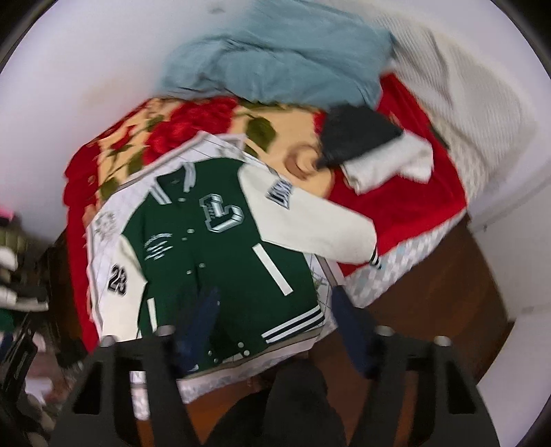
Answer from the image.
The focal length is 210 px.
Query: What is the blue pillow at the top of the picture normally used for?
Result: Resting the head
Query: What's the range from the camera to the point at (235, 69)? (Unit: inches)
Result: 31.3
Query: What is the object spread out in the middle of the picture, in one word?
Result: Jacket
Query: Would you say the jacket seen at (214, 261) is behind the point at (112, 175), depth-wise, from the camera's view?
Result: No.
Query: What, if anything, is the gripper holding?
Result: Nothing
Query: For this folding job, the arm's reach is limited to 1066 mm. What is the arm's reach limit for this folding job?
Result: 1066 mm
